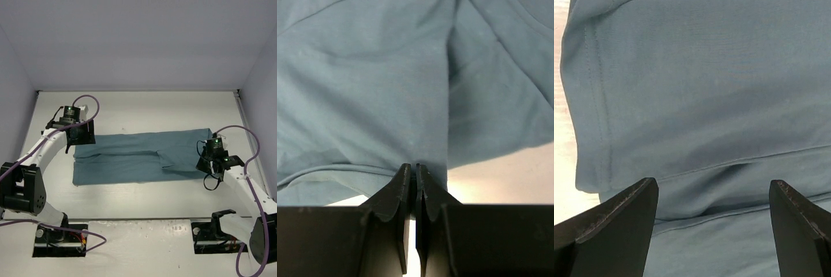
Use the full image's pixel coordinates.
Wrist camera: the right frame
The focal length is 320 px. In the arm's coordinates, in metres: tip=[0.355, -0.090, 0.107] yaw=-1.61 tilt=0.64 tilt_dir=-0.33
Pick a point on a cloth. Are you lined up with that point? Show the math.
Cloth: at (752, 88)
Where the gripper would land, going straight down: (692, 140)
Offset right in the picture ≈ 0.044 m
Offset up in the picture ≈ 0.038 m
Picture right, in the arm's axes = (cos(yaw), sin(yaw)) = (cos(-1.61), sin(-1.61)) = (-0.039, -0.999)
Picture up, in the arm's axes = (-sin(yaw), cos(yaw)) = (0.999, -0.039)
Move = offset right · picture right + offset up · picture up = 0.044 · (-0.039, -0.999) + 0.038 · (0.999, -0.039) = (0.036, -0.045) m
Target = tip + move = (0.355, -0.090) + (0.036, -0.045) = (0.391, -0.135) m
Distance to move = √(0.036² + (-0.045)²) = 0.058 m
Lined up (within 0.02 m)? 0.058 ≥ 0.02, so no
